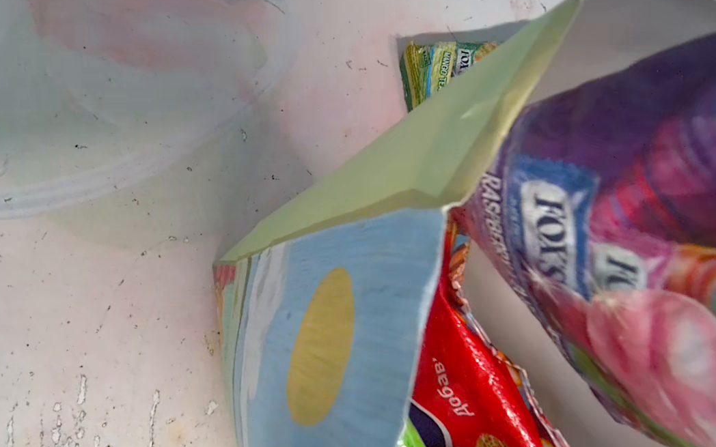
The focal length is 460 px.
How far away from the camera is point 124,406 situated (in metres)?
0.281

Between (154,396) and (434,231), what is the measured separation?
282 millimetres

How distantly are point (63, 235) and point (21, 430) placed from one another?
0.369 feet

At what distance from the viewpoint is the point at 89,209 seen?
0.287 m

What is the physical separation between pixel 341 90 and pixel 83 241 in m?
0.218

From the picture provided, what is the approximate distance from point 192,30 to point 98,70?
7.2 cm

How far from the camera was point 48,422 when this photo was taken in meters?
0.263

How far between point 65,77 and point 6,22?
1.97 inches

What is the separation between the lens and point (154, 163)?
0.307 metres

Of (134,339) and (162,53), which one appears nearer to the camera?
(134,339)

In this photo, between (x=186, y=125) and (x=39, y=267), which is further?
(x=186, y=125)

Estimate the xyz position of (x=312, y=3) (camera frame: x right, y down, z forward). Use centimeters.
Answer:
(-4.0, -16.8, 37.2)

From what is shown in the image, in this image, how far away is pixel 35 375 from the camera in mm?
264

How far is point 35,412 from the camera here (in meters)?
0.261

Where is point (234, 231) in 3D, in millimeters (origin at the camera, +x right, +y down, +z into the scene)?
(-91, 6, 322)

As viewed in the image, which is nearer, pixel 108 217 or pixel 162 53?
pixel 108 217

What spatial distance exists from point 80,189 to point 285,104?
0.157 m

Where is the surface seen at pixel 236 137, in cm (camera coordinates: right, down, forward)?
(-9.2, -5.9, 33.2)

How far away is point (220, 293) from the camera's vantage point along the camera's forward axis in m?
0.292

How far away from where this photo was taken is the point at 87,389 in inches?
10.78

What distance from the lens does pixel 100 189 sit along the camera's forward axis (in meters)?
0.291
